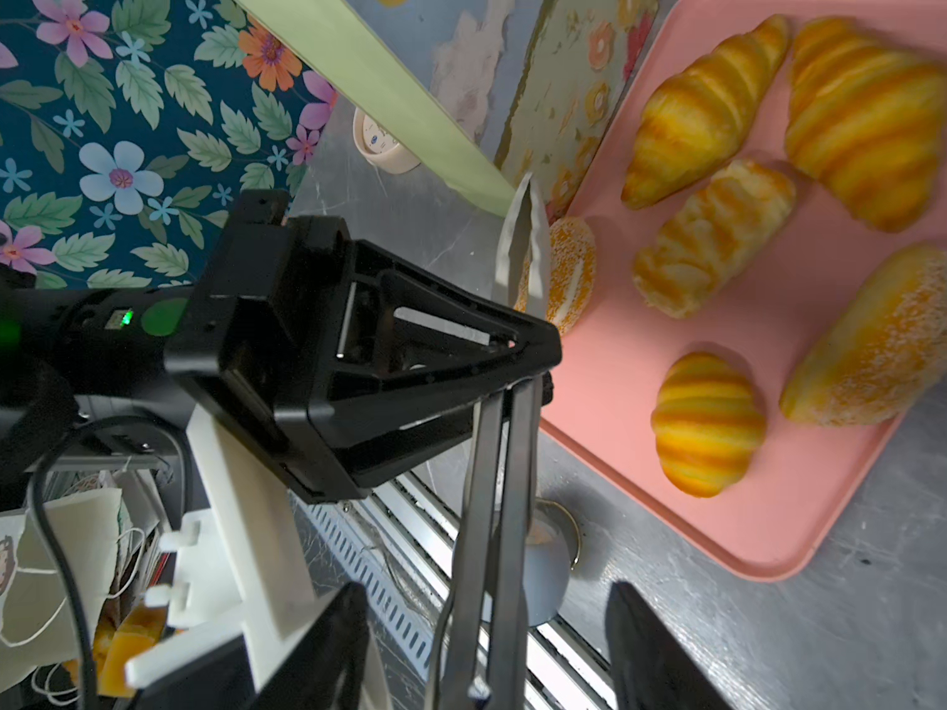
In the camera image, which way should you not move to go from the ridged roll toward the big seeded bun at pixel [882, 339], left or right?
Left
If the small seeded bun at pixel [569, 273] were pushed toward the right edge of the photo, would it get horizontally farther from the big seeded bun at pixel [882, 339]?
No
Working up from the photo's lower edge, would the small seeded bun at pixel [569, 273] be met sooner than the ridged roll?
No
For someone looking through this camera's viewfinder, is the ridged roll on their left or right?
Right
